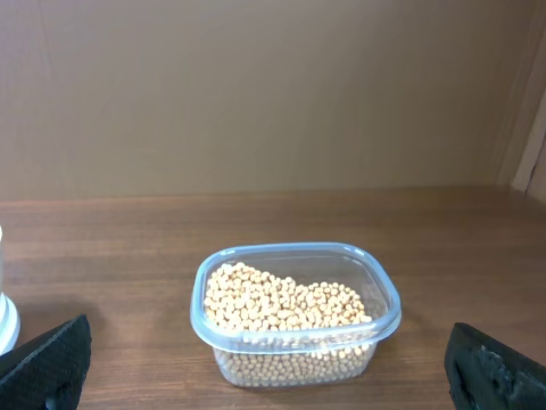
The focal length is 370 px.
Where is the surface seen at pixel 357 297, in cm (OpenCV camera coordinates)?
(7.8, 8.6, 34.1)

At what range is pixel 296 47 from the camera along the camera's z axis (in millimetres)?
547

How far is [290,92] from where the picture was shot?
57.6cm

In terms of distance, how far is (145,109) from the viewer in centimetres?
56.0

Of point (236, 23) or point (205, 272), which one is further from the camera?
point (236, 23)

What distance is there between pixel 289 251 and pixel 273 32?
1.145ft

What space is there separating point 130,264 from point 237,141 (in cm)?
26.1

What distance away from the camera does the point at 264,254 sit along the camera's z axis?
0.344 meters

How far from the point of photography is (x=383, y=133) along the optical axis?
2.050ft

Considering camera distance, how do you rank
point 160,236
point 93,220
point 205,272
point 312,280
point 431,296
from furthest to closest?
1. point 93,220
2. point 160,236
3. point 431,296
4. point 312,280
5. point 205,272

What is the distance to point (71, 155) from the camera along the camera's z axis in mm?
577

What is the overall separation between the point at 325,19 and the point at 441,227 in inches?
13.62

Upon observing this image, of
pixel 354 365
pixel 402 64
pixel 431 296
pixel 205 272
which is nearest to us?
pixel 354 365

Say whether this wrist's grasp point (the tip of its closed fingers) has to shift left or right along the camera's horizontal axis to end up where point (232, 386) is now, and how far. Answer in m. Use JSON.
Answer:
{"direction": "left", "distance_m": 0.031}

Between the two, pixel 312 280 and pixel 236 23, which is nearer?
pixel 312 280

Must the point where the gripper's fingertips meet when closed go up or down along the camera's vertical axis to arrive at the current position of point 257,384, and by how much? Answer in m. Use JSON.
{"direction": "down", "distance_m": 0.103}

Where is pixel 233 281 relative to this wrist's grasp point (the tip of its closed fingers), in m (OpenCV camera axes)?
(-0.032, 0.031, 0.222)

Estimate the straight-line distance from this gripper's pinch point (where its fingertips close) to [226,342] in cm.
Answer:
16.6

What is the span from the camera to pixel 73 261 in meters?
0.446

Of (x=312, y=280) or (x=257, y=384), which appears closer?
(x=257, y=384)

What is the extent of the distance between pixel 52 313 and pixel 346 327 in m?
0.294

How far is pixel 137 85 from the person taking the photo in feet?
1.785

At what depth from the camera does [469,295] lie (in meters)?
0.401

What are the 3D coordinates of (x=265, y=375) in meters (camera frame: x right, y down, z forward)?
(-0.006, 0.127, 0.275)

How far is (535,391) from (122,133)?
598 millimetres

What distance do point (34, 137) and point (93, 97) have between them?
11.5 cm

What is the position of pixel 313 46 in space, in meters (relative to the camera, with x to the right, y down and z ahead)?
(0.060, -0.237, 0.549)
